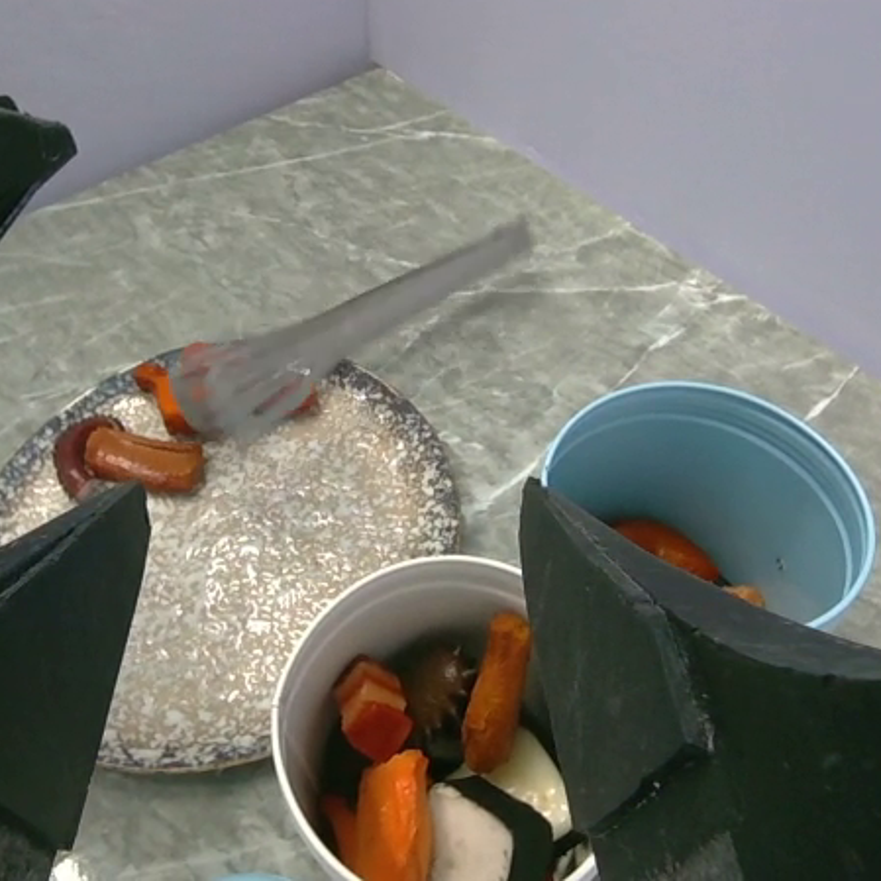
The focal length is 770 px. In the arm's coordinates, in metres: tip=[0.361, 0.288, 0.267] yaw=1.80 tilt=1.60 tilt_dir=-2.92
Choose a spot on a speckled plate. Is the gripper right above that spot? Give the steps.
Speckled plate: at (344, 493)
Going straight down, the gripper lands at: (382, 754)
Error right in the picture ≈ -0.026 m
Error up in the picture ≈ 0.174 m
Picture right, in the arm's axes = (cos(yaw), sin(yaw)) = (cos(1.80), sin(1.80)) = (-0.227, 0.974)
Picture up, in the arm's axes = (-sin(yaw), cos(yaw)) = (-0.974, -0.227)
Move = error right × picture right + error up × picture up = -0.026 × (-0.227, 0.974) + 0.174 × (-0.974, -0.227) = (-0.164, -0.065) m
Goal = tip + move = (0.361, 0.288) + (-0.164, -0.065) = (0.197, 0.223) m
Length of the move = √((-0.164)² + (-0.065)²) = 0.176 m
Lined up (within 0.02 m)? 0.176 ≥ 0.02, so no
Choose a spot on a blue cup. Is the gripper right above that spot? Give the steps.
Blue cup: at (709, 460)
Going straight down, the gripper lands at: (382, 754)
Error right in the picture ≈ 0.136 m
Error up in the picture ≈ 0.107 m
Picture right, in the arm's axes = (cos(yaw), sin(yaw)) = (cos(1.80), sin(1.80)) = (-0.227, 0.974)
Picture up, in the arm's axes = (-sin(yaw), cos(yaw)) = (-0.974, -0.227)
Move = error right × picture right + error up × picture up = 0.136 × (-0.227, 0.974) + 0.107 × (-0.974, -0.227) = (-0.135, 0.108) m
Goal = tip + move = (0.361, 0.288) + (-0.135, 0.108) = (0.226, 0.396) m
Length of the move = √((-0.135)² + 0.108²) = 0.173 m
Lined up (within 0.02 m)? 0.173 ≥ 0.02, so no
